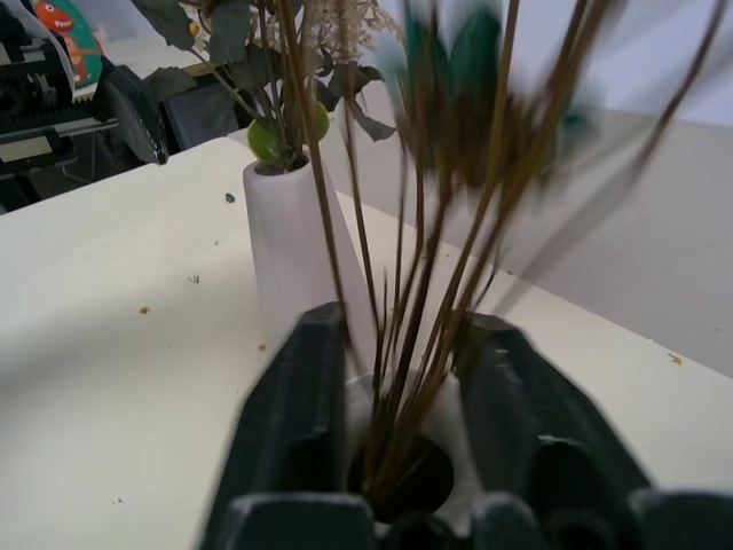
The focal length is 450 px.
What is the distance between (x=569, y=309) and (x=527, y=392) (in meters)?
0.299

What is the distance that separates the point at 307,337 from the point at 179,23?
0.608ft

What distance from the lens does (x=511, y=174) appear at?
0.086 m

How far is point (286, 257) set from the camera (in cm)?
24.9

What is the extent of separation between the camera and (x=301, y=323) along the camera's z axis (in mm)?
85

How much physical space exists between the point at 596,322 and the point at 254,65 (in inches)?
11.15

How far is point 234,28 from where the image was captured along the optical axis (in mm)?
196

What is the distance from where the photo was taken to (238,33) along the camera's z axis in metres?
0.198

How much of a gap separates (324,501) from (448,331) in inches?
2.10

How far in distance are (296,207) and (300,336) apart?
165mm

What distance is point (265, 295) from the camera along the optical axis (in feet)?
0.903

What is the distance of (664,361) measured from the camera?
29.4 cm

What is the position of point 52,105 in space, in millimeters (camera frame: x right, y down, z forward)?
(-126, -69, 182)

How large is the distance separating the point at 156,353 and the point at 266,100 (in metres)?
0.234

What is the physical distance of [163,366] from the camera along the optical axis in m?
0.346

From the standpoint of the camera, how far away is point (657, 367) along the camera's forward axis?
11.43 inches

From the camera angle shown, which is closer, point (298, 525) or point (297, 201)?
point (298, 525)

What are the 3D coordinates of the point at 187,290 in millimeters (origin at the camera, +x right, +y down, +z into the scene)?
(-164, 14, 425)

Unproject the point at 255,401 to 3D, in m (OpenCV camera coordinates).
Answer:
(-0.016, 0.019, 0.067)
